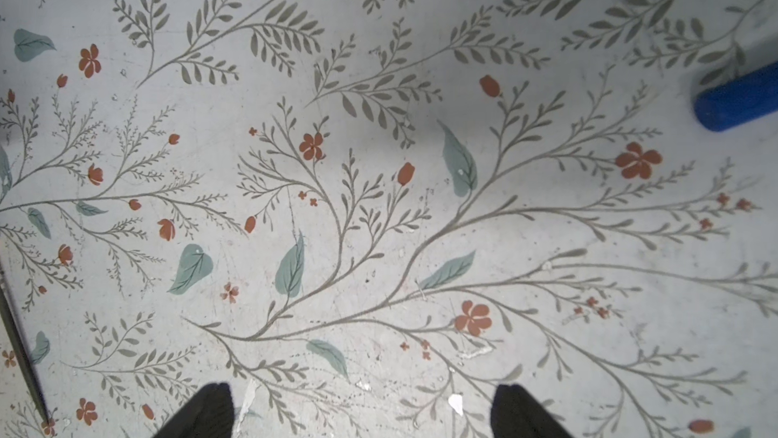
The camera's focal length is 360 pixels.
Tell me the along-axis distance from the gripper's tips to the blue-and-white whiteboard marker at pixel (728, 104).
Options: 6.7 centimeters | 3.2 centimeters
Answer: 6.7 centimeters
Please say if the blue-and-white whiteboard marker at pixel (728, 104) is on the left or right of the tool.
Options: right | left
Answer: right
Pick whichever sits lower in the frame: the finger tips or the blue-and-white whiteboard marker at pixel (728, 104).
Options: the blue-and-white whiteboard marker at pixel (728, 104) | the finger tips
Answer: the finger tips
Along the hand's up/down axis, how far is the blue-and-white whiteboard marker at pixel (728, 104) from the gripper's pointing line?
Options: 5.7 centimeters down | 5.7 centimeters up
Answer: 5.7 centimeters up
